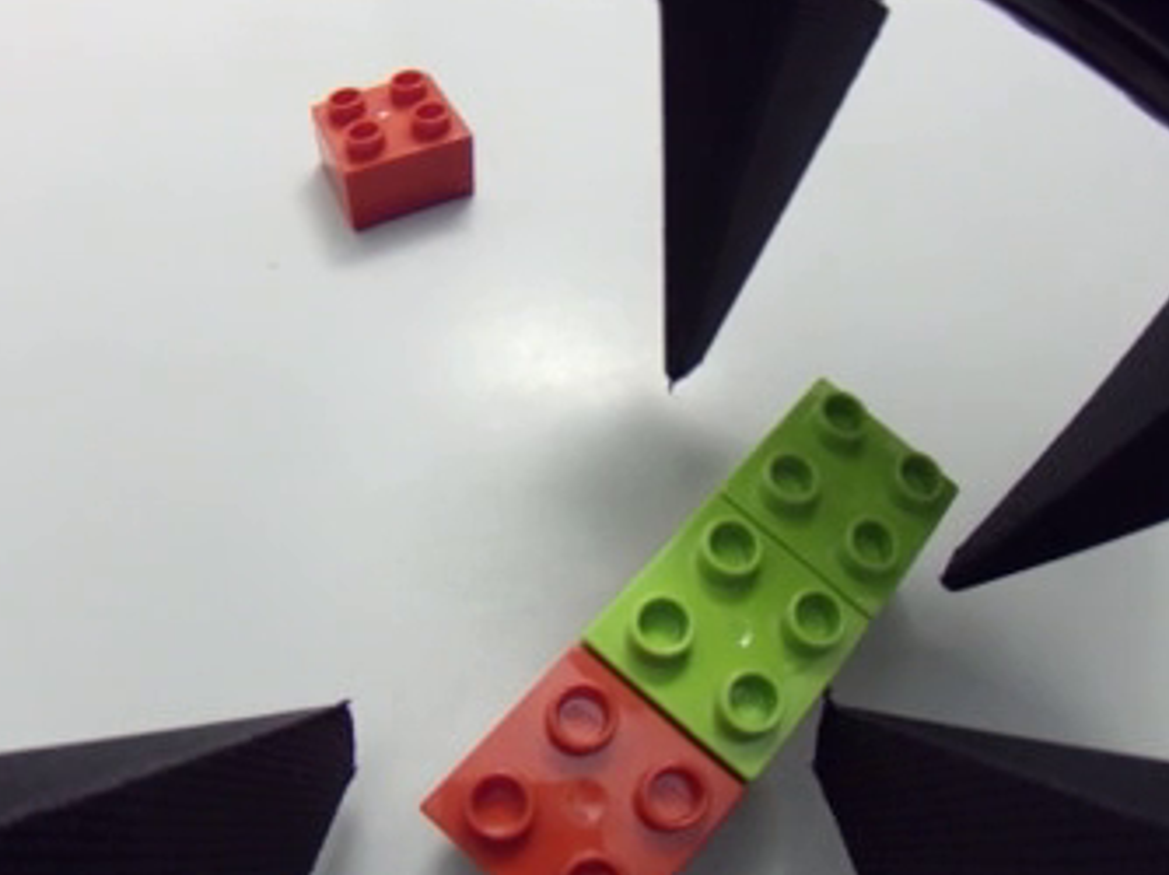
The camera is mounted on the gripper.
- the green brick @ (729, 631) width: 1.2 in.
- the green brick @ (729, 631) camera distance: 4.3 in.
